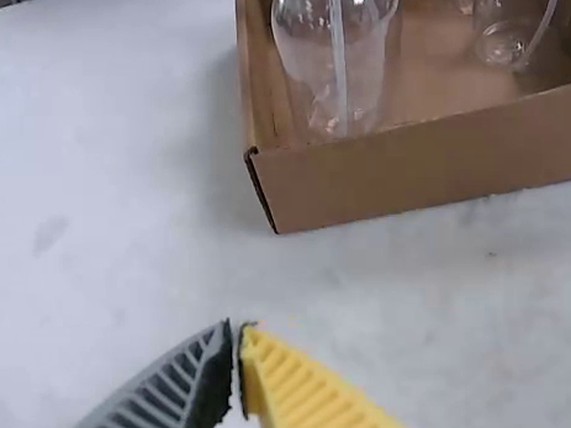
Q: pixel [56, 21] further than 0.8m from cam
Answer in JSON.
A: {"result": false}
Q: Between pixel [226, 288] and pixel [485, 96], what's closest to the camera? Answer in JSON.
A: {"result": "pixel [226, 288]"}
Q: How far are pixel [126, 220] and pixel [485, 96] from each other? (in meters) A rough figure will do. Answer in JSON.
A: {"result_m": 0.20}
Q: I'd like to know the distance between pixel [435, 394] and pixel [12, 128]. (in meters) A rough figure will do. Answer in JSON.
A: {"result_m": 0.30}
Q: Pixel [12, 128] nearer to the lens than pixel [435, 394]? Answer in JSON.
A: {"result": false}
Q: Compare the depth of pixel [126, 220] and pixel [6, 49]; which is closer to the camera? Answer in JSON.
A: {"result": "pixel [126, 220]"}
